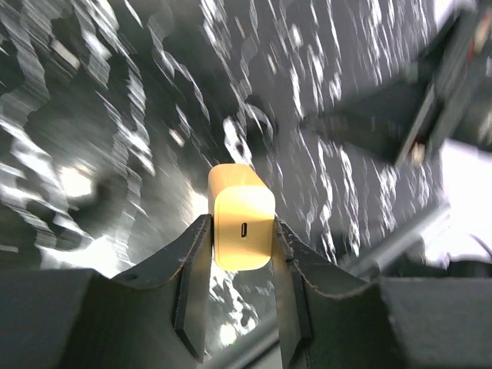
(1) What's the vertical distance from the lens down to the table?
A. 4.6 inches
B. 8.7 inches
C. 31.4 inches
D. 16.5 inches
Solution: B
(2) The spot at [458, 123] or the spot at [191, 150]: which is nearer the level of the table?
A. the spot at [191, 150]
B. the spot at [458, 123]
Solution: A
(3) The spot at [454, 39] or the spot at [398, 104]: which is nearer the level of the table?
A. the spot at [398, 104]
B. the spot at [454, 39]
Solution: A
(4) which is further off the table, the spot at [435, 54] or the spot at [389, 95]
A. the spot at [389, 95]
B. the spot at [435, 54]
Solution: B
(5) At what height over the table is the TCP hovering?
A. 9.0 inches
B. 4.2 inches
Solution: B
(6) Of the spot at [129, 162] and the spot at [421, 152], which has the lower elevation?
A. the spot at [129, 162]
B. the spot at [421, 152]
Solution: A
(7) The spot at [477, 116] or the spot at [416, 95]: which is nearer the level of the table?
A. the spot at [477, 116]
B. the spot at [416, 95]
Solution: B
